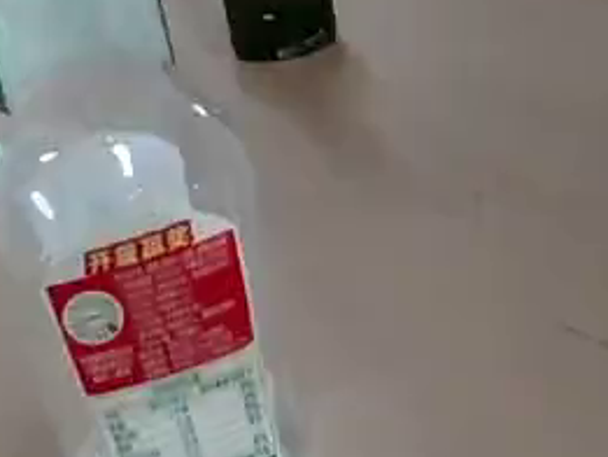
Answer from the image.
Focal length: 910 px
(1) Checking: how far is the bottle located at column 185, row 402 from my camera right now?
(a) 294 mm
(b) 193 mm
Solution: b
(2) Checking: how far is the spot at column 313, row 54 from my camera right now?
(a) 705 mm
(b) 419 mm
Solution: a
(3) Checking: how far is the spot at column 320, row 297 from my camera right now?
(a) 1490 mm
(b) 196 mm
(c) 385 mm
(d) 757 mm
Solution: c
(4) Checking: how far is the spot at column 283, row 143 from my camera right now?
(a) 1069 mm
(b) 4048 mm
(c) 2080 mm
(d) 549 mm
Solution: d
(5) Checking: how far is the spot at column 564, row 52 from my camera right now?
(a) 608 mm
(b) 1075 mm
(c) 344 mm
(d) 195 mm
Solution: a
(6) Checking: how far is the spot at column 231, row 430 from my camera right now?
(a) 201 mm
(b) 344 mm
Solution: a
